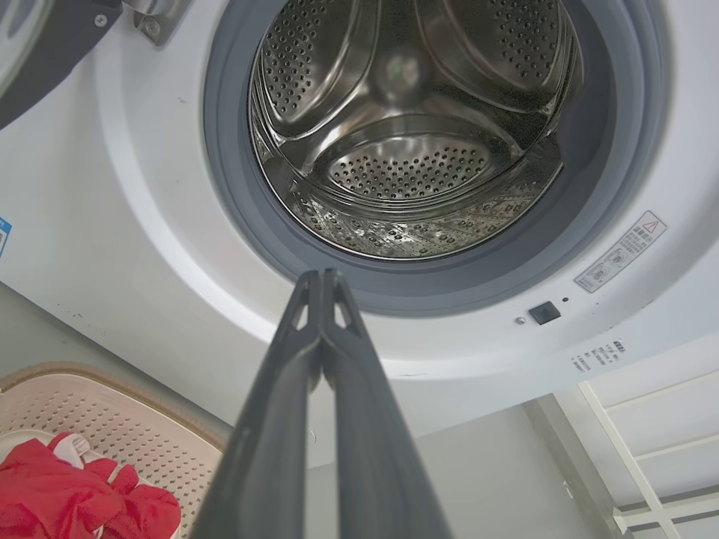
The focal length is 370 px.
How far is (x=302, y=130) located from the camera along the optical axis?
0.677 meters

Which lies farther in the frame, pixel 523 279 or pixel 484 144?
pixel 484 144

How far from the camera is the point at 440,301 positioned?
0.380 metres

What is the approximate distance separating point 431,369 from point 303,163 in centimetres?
47.5

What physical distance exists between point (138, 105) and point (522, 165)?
0.619 meters

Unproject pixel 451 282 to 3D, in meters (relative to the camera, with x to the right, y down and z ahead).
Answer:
(0.093, 0.014, 0.387)

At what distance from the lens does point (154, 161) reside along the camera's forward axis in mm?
313

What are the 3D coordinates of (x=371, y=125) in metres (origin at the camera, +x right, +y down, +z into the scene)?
(0.021, -0.257, 0.657)

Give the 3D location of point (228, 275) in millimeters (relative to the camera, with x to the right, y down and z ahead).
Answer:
(-141, 6, 387)

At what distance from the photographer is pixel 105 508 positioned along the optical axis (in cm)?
32.5

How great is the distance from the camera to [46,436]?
14.89 inches

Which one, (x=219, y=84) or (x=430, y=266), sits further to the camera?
(x=430, y=266)

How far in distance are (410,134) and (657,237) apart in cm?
43.8

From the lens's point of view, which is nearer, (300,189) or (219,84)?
(219,84)

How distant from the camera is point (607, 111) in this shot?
0.273 metres

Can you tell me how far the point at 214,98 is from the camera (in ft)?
0.908

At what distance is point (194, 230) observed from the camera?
35.5 cm

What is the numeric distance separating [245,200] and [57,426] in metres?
0.325

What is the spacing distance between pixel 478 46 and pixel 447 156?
0.183m

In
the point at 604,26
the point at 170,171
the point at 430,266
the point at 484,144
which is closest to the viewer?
the point at 604,26

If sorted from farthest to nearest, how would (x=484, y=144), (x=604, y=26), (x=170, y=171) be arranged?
(x=484, y=144)
(x=170, y=171)
(x=604, y=26)

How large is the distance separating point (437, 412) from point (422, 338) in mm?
111

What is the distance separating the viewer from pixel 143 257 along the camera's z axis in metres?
0.356
